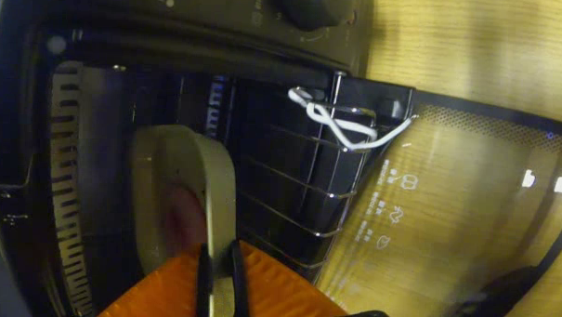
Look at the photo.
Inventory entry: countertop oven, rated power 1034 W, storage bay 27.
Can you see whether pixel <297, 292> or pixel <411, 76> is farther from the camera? pixel <411, 76>
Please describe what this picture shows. A gripper with orange parts holds a pale, shallow object with a reddish item in it at the opening of a dark oven, whose door is open above a wood-grain surface.
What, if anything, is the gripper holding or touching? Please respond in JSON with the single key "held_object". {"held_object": "pale, shallow dish-like object"}
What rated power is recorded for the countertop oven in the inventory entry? 1034 W
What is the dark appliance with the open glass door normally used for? It is normally used for baking, toasting or heating food.
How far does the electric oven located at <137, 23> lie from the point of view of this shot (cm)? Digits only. 6.9
